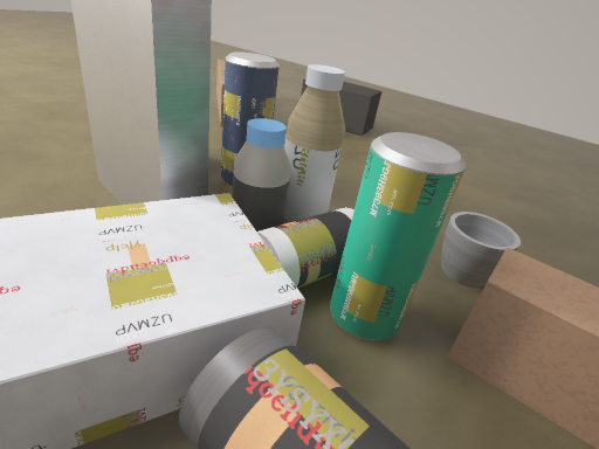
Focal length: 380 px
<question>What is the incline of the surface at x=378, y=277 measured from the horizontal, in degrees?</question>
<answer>90</answer>
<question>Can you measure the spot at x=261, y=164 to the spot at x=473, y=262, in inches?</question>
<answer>7</answer>
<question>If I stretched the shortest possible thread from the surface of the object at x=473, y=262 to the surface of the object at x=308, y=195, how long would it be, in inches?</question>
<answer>4</answer>
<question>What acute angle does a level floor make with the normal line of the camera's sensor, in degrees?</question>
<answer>32</answer>
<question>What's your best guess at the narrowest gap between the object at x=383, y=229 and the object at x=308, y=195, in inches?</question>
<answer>3</answer>
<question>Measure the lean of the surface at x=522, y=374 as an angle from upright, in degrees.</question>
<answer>0</answer>
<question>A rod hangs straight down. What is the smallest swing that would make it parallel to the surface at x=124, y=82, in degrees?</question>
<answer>0</answer>
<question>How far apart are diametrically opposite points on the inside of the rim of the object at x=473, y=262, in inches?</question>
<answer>2</answer>
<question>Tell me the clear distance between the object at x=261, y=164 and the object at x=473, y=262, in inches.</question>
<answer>6</answer>
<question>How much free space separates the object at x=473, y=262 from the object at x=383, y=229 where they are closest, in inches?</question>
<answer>3</answer>
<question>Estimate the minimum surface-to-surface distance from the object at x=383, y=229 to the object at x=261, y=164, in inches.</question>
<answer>3</answer>
